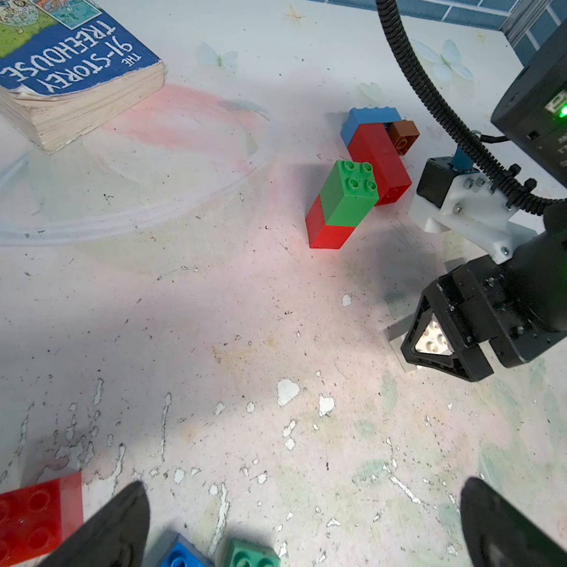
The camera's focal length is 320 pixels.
* **distance, fingertips to the red plate located at column 28, row 515:** 16.1 cm
